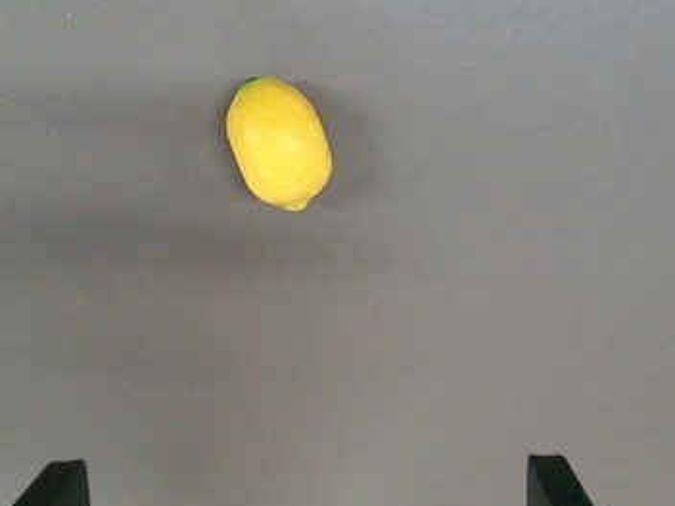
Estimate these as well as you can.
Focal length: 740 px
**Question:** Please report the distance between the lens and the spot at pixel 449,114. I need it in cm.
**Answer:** It's roughly 51.5 centimetres from the lens.

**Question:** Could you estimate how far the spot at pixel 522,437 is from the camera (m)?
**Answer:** Close to 0.595 metres.

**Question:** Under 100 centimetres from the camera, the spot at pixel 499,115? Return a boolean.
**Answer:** True

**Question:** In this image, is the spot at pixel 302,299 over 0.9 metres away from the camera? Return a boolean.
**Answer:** False

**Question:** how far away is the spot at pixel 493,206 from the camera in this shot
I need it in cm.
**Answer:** It's roughly 53.5 centimetres from the lens.

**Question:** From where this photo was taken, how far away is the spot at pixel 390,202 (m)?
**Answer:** It's roughly 0.537 metres from the lens.

